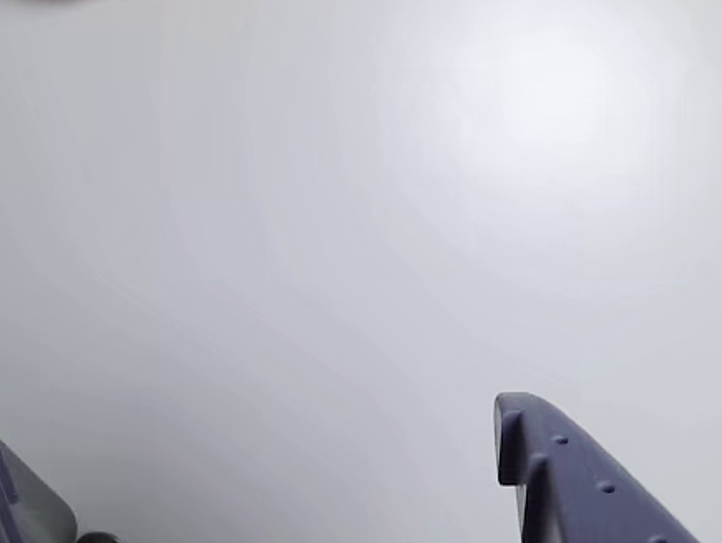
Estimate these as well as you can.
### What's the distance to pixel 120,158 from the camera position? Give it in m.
0.269 metres.

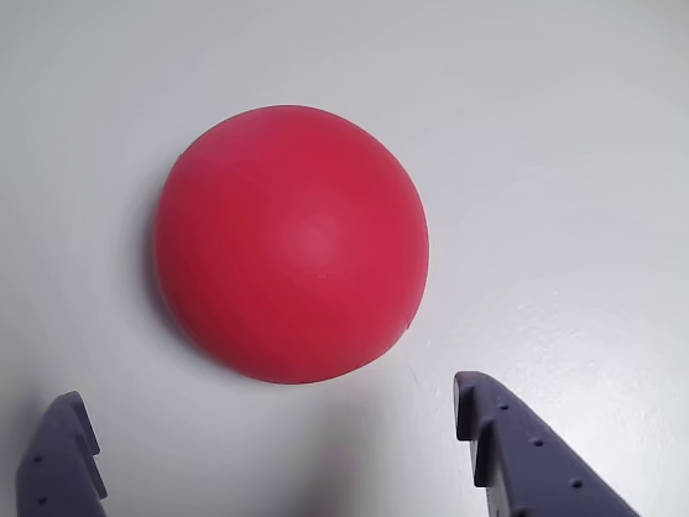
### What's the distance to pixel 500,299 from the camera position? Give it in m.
0.187 metres.

